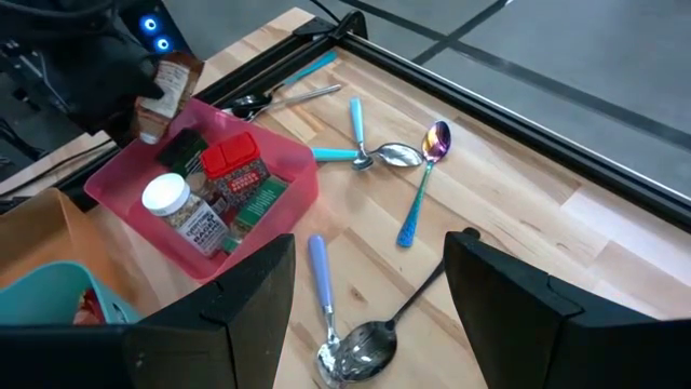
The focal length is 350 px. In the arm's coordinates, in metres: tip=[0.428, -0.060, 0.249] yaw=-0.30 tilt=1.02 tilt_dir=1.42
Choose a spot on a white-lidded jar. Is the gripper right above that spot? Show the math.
White-lidded jar: pixel (177, 211)
Where the gripper would land: (425, 383)
Error right in the image ≈ -0.215 m
Error up in the image ≈ 0.144 m
Image right, in the arm's axes = (cos(yaw), sin(yaw)) = (cos(-0.30), sin(-0.30)) = (0.955, -0.296)
Image up, in the arm's axes = (-sin(yaw), cos(yaw)) = (0.296, 0.955)
Move = error right × image right + error up × image up = -0.215 × (0.955, -0.296) + 0.144 × (0.296, 0.955) = (-0.163, 0.201) m
Target = tip + move = (0.428, -0.060) + (-0.163, 0.201) = (0.265, 0.141) m
Distance to move = √((-0.163)² + 0.201²) = 0.259 m
Lined up (within 0.02 m)? 0.259 ≥ 0.02, so no
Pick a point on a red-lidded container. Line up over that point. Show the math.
Red-lidded container: pixel (233, 162)
Where the gripper would land: (425, 383)
Error right in the image ≈ -0.174 m
Error up in the image ≈ 0.209 m
Image right, in the arm's axes = (cos(yaw), sin(yaw)) = (cos(-0.30), sin(-0.30)) = (0.955, -0.296)
Image up, in the arm's axes = (-sin(yaw), cos(yaw)) = (0.296, 0.955)
Move = error right × image right + error up × image up = -0.174 × (0.955, -0.296) + 0.209 × (0.296, 0.955) = (-0.104, 0.251) m
Target = tip + move = (0.428, -0.060) + (-0.104, 0.251) = (0.324, 0.191) m
Distance to move = √((-0.104)² + 0.251²) = 0.272 m
Lined up before the move (within 0.02 m)? 0.272 ≥ 0.02, so no
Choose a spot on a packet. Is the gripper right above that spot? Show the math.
Packet: pixel (171, 82)
Where the gripper would land: (425, 383)
Error right in the image ≈ -0.227 m
Error up in the image ≈ 0.278 m
Image right, in the arm's axes = (cos(yaw), sin(yaw)) = (cos(-0.30), sin(-0.30)) = (0.955, -0.296)
Image up, in the arm's axes = (-sin(yaw), cos(yaw)) = (0.296, 0.955)
Move = error right × image right + error up × image up = -0.227 × (0.955, -0.296) + 0.278 × (0.296, 0.955) = (-0.134, 0.333) m
Target = tip + move = (0.428, -0.060) + (-0.134, 0.333) = (0.294, 0.273) m
Distance to move = √((-0.134)² + 0.333²) = 0.359 m
Lined up (within 0.02 m)? 0.359 ≥ 0.02, so no
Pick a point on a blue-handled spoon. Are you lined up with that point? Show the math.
Blue-handled spoon: pixel (322, 275)
Where the gripper would land: (425, 383)
Error right in the image ≈ -0.093 m
Error up in the image ≈ 0.105 m
Image right, in the arm's axes = (cos(yaw), sin(yaw)) = (cos(-0.30), sin(-0.30)) = (0.955, -0.296)
Image up, in the arm's axes = (-sin(yaw), cos(yaw)) = (0.296, 0.955)
Move = error right × image right + error up × image up = -0.093 × (0.955, -0.296) + 0.105 × (0.296, 0.955) = (-0.058, 0.128) m
Target = tip + move = (0.428, -0.060) + (-0.058, 0.128) = (0.370, 0.068) m
Distance to move = √((-0.058)² + 0.128²) = 0.141 m
Lined up (within 0.02 m)? 0.141 ≥ 0.02, so no
